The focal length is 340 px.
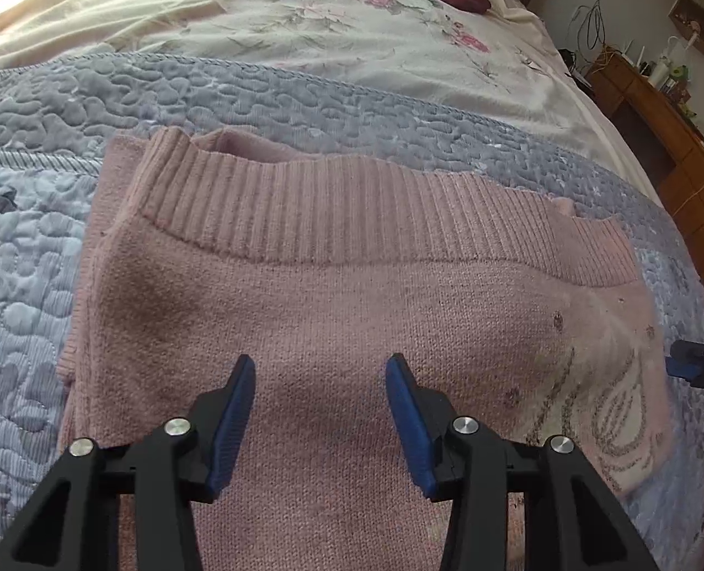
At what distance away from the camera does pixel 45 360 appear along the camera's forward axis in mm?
116

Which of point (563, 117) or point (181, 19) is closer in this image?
point (181, 19)

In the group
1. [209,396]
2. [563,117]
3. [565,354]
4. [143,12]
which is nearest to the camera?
[209,396]

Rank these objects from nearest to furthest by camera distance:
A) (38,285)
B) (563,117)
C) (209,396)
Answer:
1. (209,396)
2. (38,285)
3. (563,117)

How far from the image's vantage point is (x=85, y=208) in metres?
0.164

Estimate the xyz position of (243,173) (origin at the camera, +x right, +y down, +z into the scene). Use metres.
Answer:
(-0.065, -0.068, 0.190)

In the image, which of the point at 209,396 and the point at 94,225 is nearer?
the point at 209,396

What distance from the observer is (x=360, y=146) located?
0.286m

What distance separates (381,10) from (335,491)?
71.6cm

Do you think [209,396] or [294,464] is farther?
[294,464]

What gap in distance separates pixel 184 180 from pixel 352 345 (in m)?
0.128

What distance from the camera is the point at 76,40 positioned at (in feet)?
0.701

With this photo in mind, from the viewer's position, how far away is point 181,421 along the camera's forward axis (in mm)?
75

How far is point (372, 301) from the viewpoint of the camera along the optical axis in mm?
168

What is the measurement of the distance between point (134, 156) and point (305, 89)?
0.193 metres

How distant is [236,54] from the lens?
28.2 centimetres

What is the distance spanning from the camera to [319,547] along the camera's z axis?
0.383ft

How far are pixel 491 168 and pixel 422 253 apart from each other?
20.9 centimetres

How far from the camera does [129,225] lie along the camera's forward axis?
0.421 feet

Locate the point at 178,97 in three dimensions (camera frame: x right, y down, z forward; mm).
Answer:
(-145, -162, 230)

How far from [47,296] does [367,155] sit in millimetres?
264

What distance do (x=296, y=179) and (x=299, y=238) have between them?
43mm

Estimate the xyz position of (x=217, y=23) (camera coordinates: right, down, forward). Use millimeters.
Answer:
(-163, -337, 313)
